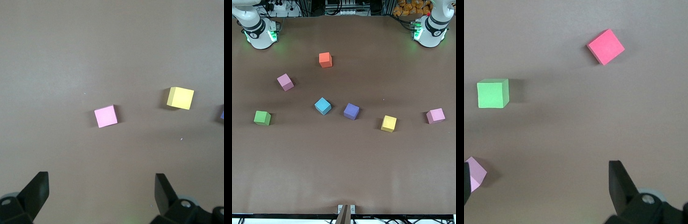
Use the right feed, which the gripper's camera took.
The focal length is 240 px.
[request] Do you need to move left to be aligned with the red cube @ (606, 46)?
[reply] no
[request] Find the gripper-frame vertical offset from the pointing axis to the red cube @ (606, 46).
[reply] 8.8 cm up
